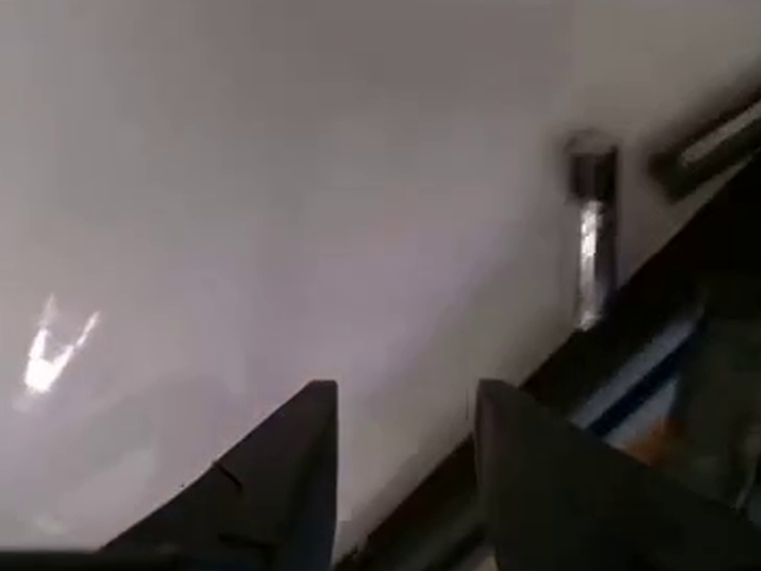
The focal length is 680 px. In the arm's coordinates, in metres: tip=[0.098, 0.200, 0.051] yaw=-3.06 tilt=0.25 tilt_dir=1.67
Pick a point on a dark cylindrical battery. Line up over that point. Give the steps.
Dark cylindrical battery: pixel (590, 149)
Where the gripper would land: (393, 228)
Offset right in the picture ≈ 0.043 m
Offset up in the picture ≈ 0.020 m
Picture right, in the arm's axes = (cos(yaw), sin(yaw)) = (cos(-3.06), sin(-3.06)) = (-0.997, -0.082)
Picture up, in the arm's axes = (-sin(yaw), cos(yaw)) = (0.082, -0.997)
Move = offset right × picture right + offset up × picture up = 0.043 × (-0.997, -0.082) + 0.020 × (0.082, -0.997) = (-0.041, -0.023) m
Goal = tip + move = (0.098, 0.200) + (-0.041, -0.023) = (0.057, 0.177) m
Length of the move = √((-0.041)² + (-0.023)²) = 0.047 m
Lined up before the move (within 0.02 m)? 0.047 ≥ 0.02, so no
